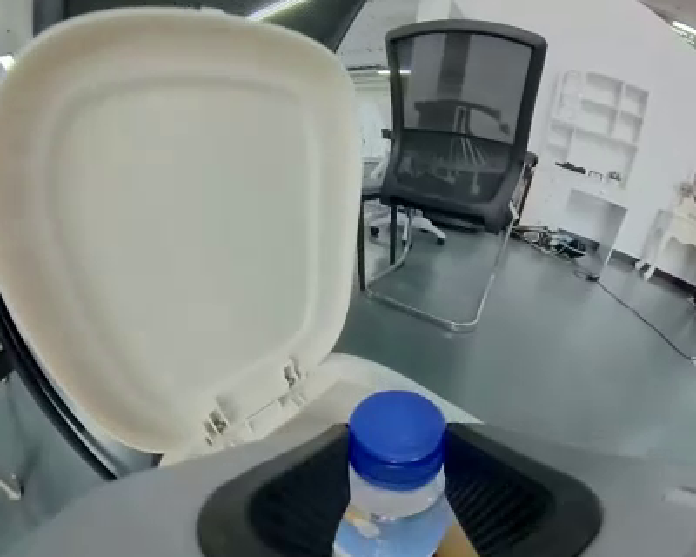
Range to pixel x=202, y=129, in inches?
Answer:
roughly 4.2in
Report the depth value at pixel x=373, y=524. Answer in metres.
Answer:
roughly 0.084m
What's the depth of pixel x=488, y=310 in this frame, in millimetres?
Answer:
roughly 1055mm
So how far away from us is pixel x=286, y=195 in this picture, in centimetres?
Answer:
roughly 15.5cm
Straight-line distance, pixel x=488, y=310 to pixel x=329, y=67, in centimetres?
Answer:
roughly 115.7cm
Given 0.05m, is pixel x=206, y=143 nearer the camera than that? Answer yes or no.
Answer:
no
